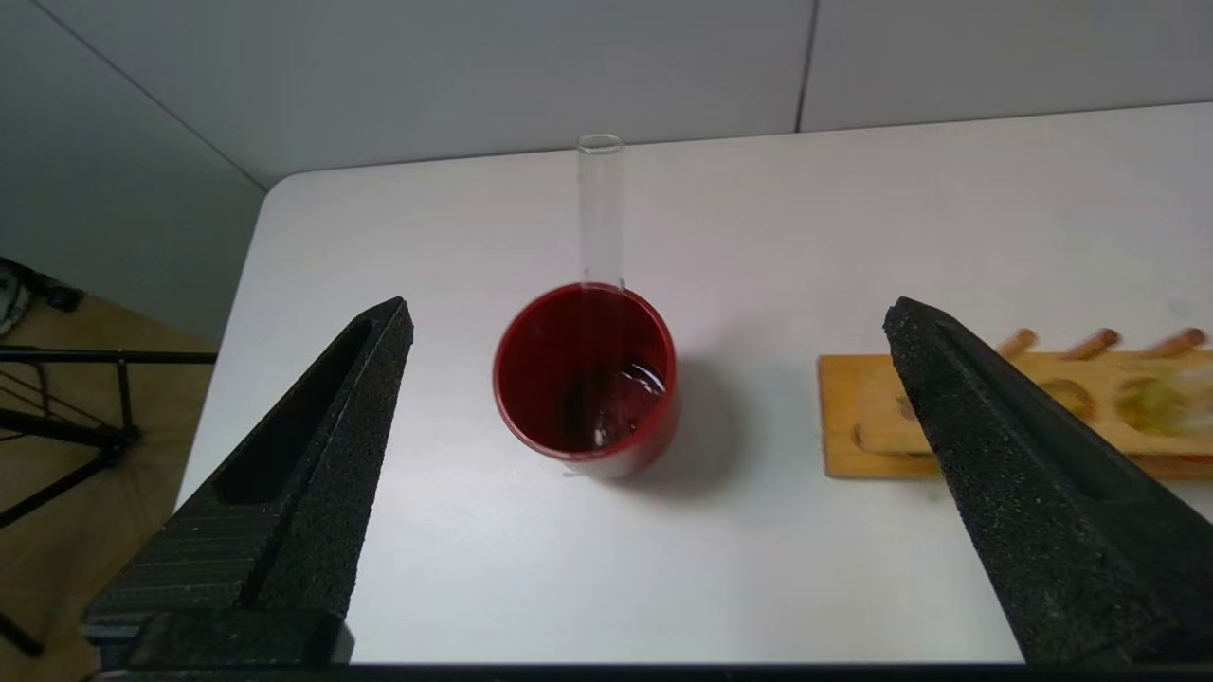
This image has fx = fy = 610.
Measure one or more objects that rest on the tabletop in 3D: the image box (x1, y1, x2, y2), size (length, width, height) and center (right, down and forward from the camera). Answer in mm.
- red cup: [493, 283, 680, 478], [86, 81, 88], [-3, 30, 313] mm

